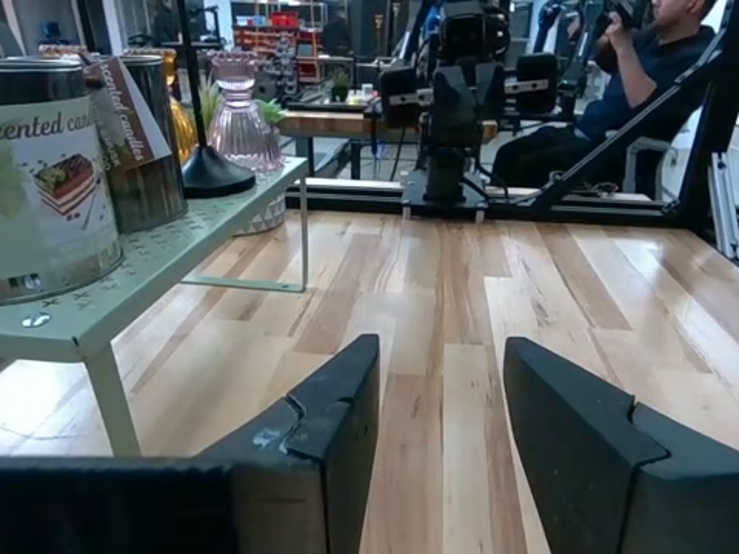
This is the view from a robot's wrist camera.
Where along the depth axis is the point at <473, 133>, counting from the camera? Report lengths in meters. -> 0.688 m
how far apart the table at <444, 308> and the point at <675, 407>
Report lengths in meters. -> 0.217 m
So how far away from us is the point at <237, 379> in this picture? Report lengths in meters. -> 0.391 m
